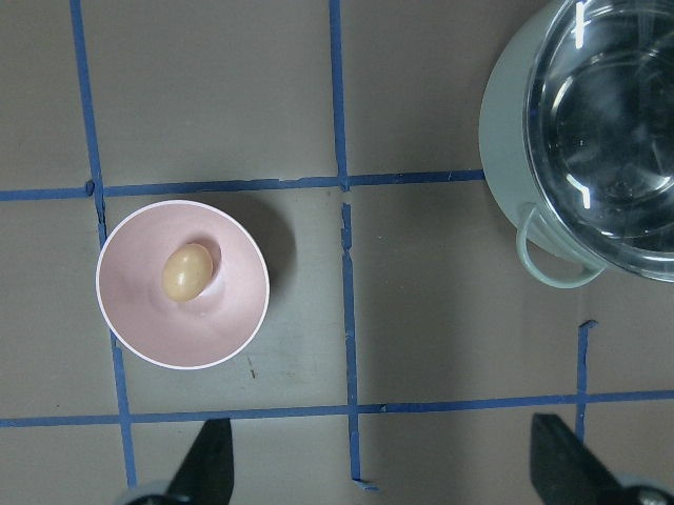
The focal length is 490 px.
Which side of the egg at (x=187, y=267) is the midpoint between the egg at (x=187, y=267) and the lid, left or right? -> right
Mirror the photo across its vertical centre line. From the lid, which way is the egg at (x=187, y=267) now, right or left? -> right
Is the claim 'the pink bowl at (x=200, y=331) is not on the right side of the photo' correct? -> yes
